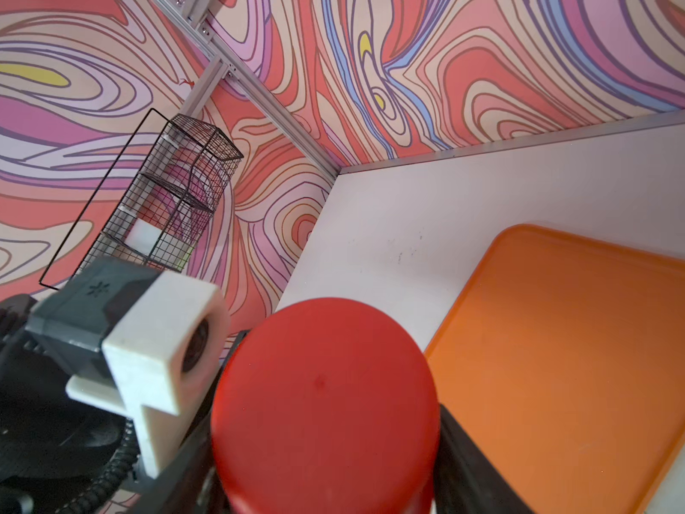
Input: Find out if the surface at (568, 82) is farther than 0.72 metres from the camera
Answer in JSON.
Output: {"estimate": false}
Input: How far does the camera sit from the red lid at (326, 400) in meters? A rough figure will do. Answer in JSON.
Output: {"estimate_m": 0.07}
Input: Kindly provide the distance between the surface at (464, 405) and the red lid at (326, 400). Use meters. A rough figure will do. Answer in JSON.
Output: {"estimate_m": 0.36}
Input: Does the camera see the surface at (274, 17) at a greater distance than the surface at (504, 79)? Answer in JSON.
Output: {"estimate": true}
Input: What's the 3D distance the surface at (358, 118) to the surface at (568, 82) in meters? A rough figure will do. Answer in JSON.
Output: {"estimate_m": 0.38}
